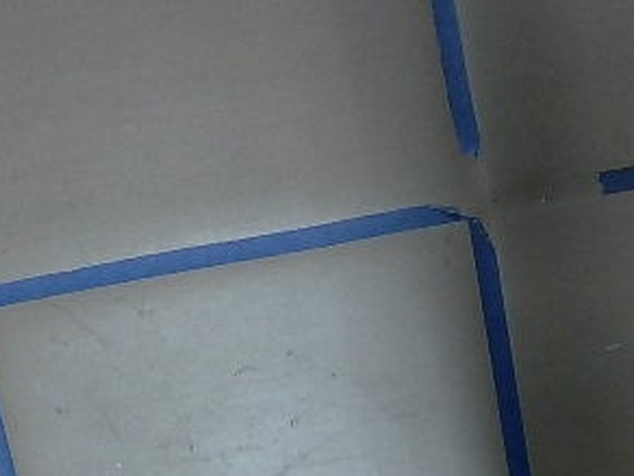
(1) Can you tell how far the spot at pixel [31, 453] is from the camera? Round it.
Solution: 49 centimetres
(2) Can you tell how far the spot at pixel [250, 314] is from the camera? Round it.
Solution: 47 centimetres
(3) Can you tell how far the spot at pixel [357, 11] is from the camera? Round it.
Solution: 45 centimetres
